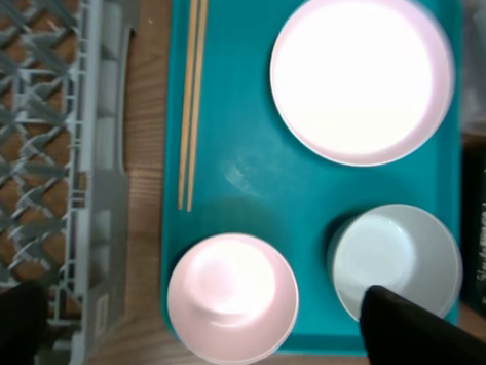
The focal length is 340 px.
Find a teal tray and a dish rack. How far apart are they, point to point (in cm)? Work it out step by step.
Teal tray: pixel (273, 193), depth ~ 35.5 cm
Dish rack: pixel (2, 180), depth ~ 34.1 cm
Difference across the image ~ 28.2 cm
Depth difference = 35.5 - 34.1 = 1.4 cm
Total distance = sqrt(difference across the image**2 + depth difference**2) = sqrt(28.2**2 + 1.4**2) = 28.2 cm
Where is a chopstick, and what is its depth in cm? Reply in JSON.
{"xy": [191, 36], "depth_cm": 35.8}
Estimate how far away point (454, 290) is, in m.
0.302
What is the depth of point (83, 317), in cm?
25.2
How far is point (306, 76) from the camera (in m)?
0.353
